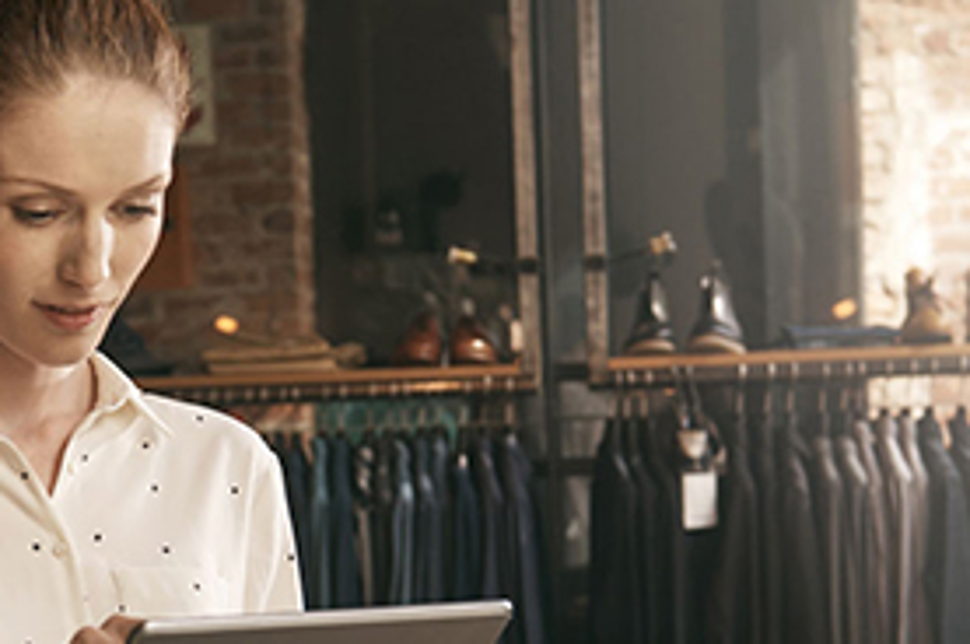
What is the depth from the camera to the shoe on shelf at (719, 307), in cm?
423.4
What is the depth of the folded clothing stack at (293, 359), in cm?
442.6
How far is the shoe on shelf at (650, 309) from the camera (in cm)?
427.7
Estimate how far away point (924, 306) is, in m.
4.125
